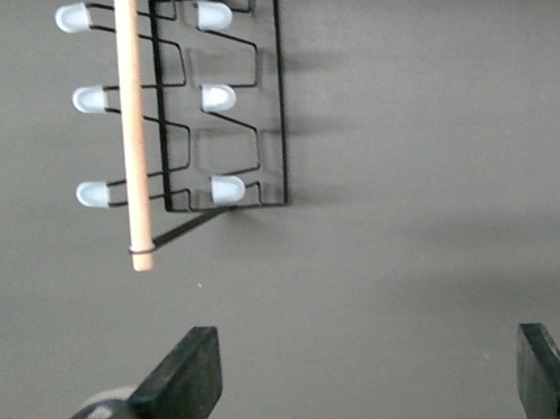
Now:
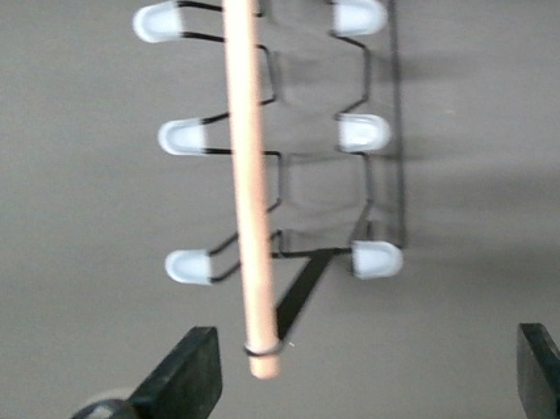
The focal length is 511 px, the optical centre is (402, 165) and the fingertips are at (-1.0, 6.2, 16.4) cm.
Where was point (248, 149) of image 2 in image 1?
[130, 104]
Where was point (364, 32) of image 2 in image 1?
[220, 28]
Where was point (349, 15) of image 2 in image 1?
[209, 15]
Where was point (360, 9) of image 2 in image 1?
[217, 11]
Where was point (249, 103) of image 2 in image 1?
[131, 72]
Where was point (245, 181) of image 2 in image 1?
[127, 127]
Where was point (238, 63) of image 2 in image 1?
[123, 46]
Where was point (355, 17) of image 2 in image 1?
[214, 17]
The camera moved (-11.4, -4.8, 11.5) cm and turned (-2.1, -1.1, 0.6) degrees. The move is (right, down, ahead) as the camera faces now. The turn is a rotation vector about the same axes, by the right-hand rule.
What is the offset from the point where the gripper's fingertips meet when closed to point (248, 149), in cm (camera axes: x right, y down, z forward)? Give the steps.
Same point in image 1: (130, 104)
Lens distortion: small
Corrected for the turn = (130, 104) rotated by (2.1, 1.1, -0.6) degrees = (140, 88)
Parallax in x = 140 - 248 = -108 px
Pixels from centre = 140 - 402 = -262 px
Depth = (focal length * move right - pixels from centre * move ahead) / parallax = (511 * (-11.4) - (-262) * 11.5) / (-108) = (-5825.4 - (-3013)) / (-108) = -2812.4 / (-108) = 26.0 cm
Right of the camera = (x - centre x) * depth / focal length = (248 - 402) * 26.0 / 511 = -7.8 cm
Down from the camera = (y - centre y) * depth / focal length = (149 - 165) * 26.0 / 511 = -0.8 cm
From the fingertips = (right, down, depth) - fingertips = (-7.8, -0.8, 26.0) - (-1.0, 6.2, 16.4) = (-6.8, -7.0, 9.6) cm
Between the fingers? no
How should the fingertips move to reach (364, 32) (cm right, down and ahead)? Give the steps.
Same point in image 1: (220, 28)
Lens distortion: small
Corrected for the turn = (220, 28) rotated by (2.1, 1.1, -0.6) degrees = (228, 11)
Parallax in x = 228 - 364 = -136 px
Pixels from centre = 228 - 402 = -174 px
Depth = (focal length * move right - pixels from centre * move ahead) / parallax = (511 * (-11.4) - (-174) * 11.5) / (-136) = (-5825.4 - (-2001)) / (-136) = -3824.4 / (-136) = 28.1 cm
Right of the camera = (x - centre x) * depth / focal length = (364 - 402) * 28.1 / 511 = -2.1 cm
Down from the camera = (y - centre y) * depth / focal length = (32 - 165) * 28.1 / 511 = -7.3 cm
From the fingertips = (right, down, depth) - fingertips = (-2.1, -7.3, 28.1) - (-1.0, 6.2, 16.4) = (-1.1, -13.5, 11.7) cm
Between the fingers? no
